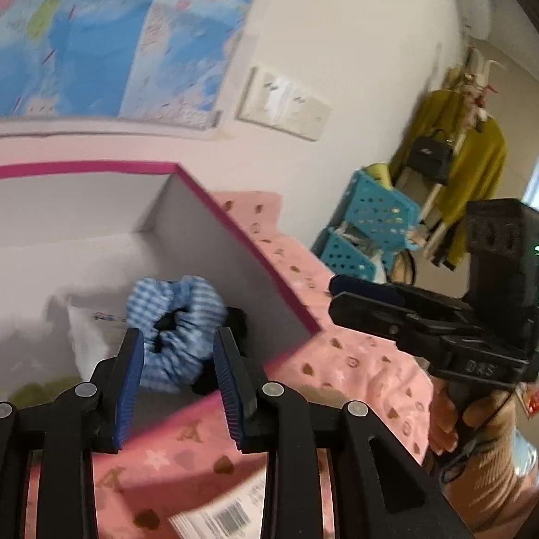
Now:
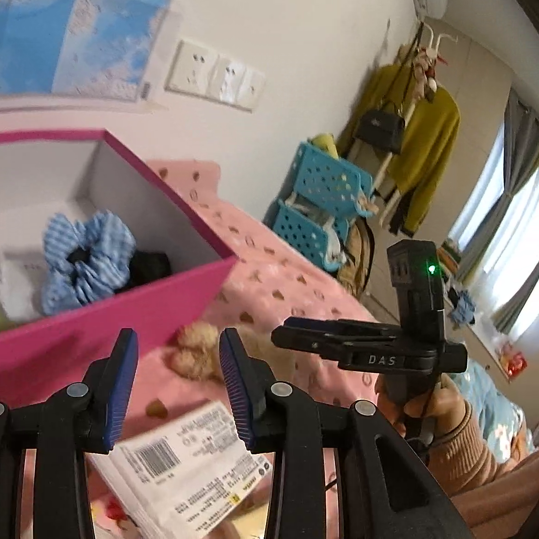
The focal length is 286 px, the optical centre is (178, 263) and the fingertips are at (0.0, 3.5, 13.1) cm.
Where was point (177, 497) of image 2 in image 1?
out of view
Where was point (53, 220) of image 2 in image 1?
[139, 287]
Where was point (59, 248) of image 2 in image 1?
[145, 317]
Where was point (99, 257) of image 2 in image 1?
[188, 328]
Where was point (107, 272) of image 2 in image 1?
[196, 345]
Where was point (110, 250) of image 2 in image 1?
[199, 320]
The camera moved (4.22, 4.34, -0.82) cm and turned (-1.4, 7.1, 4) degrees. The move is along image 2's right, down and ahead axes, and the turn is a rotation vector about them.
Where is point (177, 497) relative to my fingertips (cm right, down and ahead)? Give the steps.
Same point in image 1: out of view, so can't triangulate
Depth by eye: about 12.2 cm
Right of the camera: about -0.1 cm
Down from the camera: about 13.3 cm
From the fingertips = (right, down, depth) - fingertips = (-0.1, 13.3, 12.2) - (0.0, 3.5, 13.1) = (-0.1, 9.8, -0.9) cm
If I closed now, would that point be between the fingertips? no
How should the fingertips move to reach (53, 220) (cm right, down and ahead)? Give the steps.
Same point in image 1: (139, 287)
Lens distortion: small
Without the rotation = (139, 287) rotated by (1.4, -7.1, -4) degrees = (104, 284)
Disparity in y = 284 - 220 = 64 px
Pixels from centre = 284 - 263 = 21 px
Depth = (focal length * move down - pixels from centre * move ahead) / disparity = (286 * 4.34 - 21 * (-0.82)) / 64 = (1241.24 - (-17.22)) / 64 = 1258.46 / 64 = 19.7 cm
Right of the camera: about -9.3 cm
Down from the camera: about -3.2 cm
From the fingertips = (right, down, depth) - fingertips = (-9.3, -3.2, 19.7) - (0.0, 3.5, 13.1) = (-9.3, -6.7, 6.6) cm
If I closed now, would that point be between the fingertips? no
